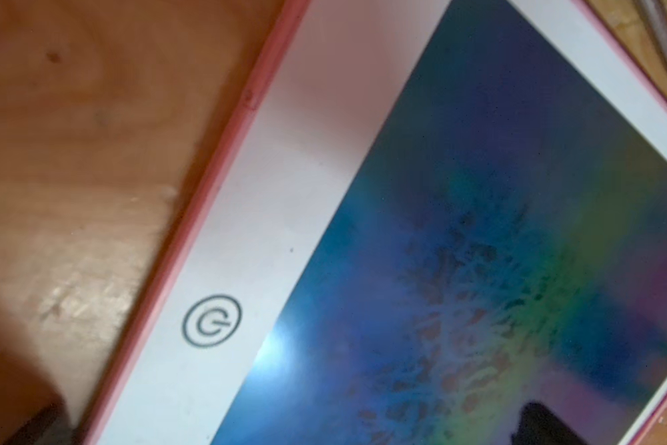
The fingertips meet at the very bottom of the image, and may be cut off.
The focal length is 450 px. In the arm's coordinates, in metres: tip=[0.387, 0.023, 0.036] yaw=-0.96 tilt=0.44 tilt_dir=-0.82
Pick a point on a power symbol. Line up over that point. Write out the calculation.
Power symbol: at (213, 319)
Going straight down, the gripper lands at: (263, 377)
Offset right in the picture ≈ -0.011 m
Offset up in the picture ≈ 0.020 m
Picture right, in the arm's axes = (cos(yaw), sin(yaw)) = (cos(-0.96), sin(-0.96)) = (0.574, -0.819)
Picture up, in the arm's axes = (-sin(yaw), cos(yaw)) = (0.819, 0.574)
Move = offset right × picture right + offset up × picture up = -0.011 × (0.574, -0.819) + 0.020 × (0.819, 0.574) = (0.010, 0.020) m
Target = tip + move = (0.387, 0.023) + (0.010, 0.020) = (0.397, 0.043) m
Distance to move = √(0.010² + 0.020²) = 0.022 m
Already lined up (within 0.02 m)? 0.022 ≥ 0.02, so no
